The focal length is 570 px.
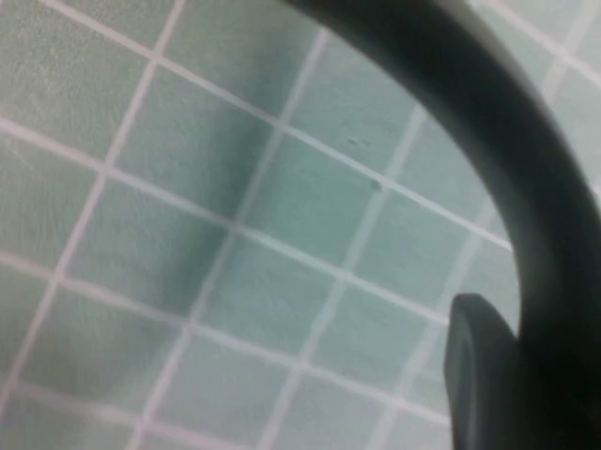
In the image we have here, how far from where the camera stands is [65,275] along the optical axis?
7.91 inches

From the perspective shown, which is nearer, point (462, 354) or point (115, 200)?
point (462, 354)

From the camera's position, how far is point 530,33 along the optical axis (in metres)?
0.238

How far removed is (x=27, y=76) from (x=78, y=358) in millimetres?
99

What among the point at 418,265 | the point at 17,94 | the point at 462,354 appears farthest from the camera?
the point at 418,265

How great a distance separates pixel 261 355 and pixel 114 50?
126 millimetres

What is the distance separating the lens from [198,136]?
8.11 inches

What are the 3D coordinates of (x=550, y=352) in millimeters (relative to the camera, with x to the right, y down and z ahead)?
(40, 19, 90)

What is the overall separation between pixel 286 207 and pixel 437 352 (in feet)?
0.316

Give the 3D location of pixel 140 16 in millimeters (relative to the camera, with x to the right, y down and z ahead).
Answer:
(-52, -73, 194)

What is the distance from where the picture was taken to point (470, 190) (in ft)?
0.796

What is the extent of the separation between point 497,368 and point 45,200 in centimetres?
16.2

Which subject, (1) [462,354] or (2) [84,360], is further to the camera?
(2) [84,360]

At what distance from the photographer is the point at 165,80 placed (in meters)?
0.199

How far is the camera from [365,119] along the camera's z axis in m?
0.224

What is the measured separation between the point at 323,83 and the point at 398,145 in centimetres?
4.0

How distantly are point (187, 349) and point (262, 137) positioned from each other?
86 mm

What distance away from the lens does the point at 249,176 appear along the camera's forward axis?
0.214m

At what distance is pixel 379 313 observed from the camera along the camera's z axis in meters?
0.240

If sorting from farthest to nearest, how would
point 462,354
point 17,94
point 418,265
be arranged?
1. point 418,265
2. point 17,94
3. point 462,354

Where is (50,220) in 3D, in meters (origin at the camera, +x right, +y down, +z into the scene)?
(-0.083, -0.004, 0.196)

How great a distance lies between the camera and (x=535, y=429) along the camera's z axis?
6.8 centimetres
